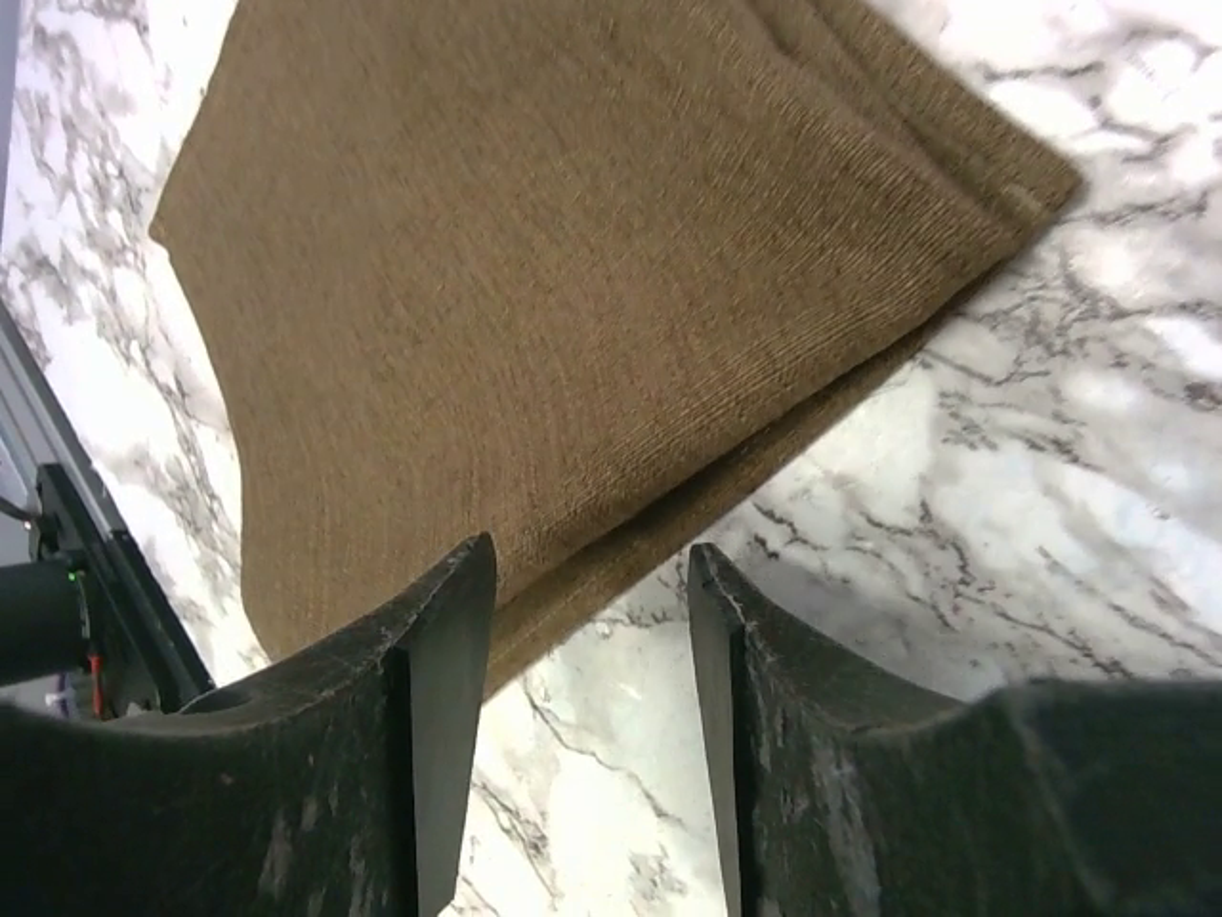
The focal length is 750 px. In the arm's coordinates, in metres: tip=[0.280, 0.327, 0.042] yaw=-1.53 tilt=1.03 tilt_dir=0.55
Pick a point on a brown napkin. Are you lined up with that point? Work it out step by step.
Brown napkin: at (516, 256)
Spot straight below the gripper: (663, 547)
Offset right in the picture ≈ -0.035 m
Offset up in the picture ≈ 0.069 m
Picture right, in the arm's axes = (cos(yaw), sin(yaw)) = (cos(-1.53), sin(-1.53)) = (0.041, -0.999)
Picture up, in the arm's axes = (-sin(yaw), cos(yaw)) = (0.999, 0.041)
Move = offset right × picture right + offset up × picture up = -0.035 × (0.041, -0.999) + 0.069 × (0.999, 0.041) = (0.067, 0.038) m
New position = tip + move = (0.280, 0.327) + (0.067, 0.038) = (0.347, 0.365) m
Length of the move = √(0.067² + 0.038²) = 0.077 m
Lined up (within 0.02 m)? 0.077 ≥ 0.02, so no
